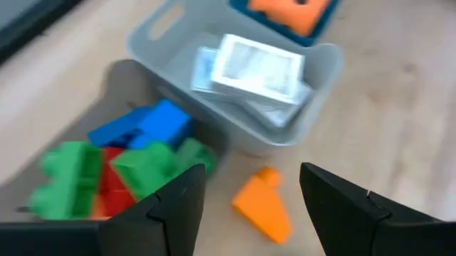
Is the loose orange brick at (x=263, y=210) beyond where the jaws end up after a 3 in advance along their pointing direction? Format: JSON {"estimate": true}
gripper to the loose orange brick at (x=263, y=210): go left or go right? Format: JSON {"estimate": "right"}
